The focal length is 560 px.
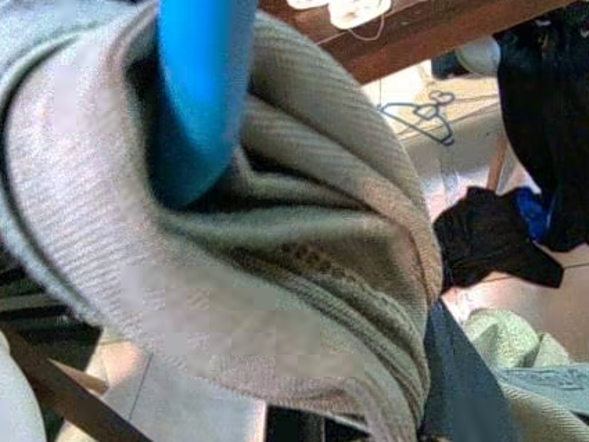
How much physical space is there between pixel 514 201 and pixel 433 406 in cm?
117.9

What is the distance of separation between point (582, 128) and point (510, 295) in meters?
0.386

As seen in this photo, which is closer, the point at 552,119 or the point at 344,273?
the point at 344,273

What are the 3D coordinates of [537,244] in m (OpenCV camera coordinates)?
(0.495, 0.047, 1.129)

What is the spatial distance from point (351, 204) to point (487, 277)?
1170mm

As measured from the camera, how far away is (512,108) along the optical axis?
3.186ft

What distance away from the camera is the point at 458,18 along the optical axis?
0.539 meters

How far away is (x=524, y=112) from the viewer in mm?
957

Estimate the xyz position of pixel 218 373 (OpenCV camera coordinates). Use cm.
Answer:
(-0.9, 1.8, 6.7)

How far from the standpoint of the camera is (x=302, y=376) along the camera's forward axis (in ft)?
0.206

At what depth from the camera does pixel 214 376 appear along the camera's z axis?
2.68 inches

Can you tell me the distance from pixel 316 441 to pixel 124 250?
33 millimetres

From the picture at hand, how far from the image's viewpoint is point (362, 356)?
0.207ft

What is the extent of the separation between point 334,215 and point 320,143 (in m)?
0.011

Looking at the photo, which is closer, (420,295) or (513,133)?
(420,295)

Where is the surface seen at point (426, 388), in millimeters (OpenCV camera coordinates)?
(16, 20, 68)

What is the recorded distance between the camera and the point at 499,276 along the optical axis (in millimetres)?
1155

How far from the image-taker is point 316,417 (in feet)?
0.229

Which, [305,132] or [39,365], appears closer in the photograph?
[305,132]

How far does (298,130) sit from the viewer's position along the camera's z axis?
71 mm

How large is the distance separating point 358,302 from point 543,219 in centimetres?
115.7
